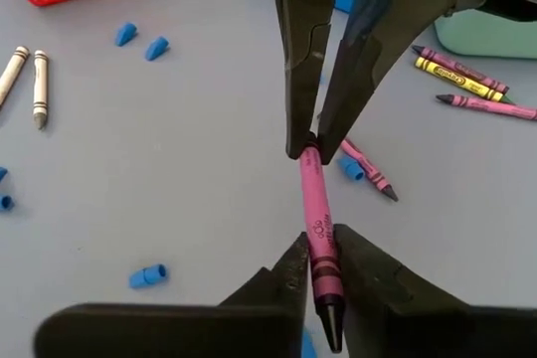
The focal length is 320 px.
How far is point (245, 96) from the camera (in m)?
0.28
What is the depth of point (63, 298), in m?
0.20
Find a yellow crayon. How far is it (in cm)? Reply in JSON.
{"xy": [491, 94], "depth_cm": 26.9}
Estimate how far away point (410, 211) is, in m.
0.23
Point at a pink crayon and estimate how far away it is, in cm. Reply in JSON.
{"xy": [515, 110], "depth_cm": 26.3}
